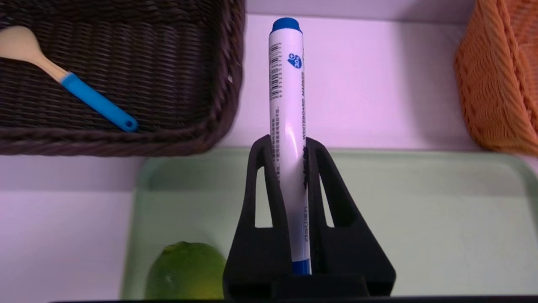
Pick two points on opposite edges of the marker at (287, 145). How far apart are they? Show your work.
True size ≈ 1.6 cm
Endpoints: (271, 146), (305, 145)
Size in pixels = √((305 - 271)² + (146 - 145)²) = 34 px
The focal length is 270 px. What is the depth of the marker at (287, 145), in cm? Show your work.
Distance from the camera = focal length × true size / size in pixels = 270 × 1.6 / 34 = 12.7 cm
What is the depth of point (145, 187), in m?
0.256
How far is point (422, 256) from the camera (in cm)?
24.7
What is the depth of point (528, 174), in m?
0.270
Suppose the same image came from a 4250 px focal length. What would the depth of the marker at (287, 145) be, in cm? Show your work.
Distance from the camera = focal length × true size / size in pixels = 4250 × 1.6 / 34 = 200.0 cm
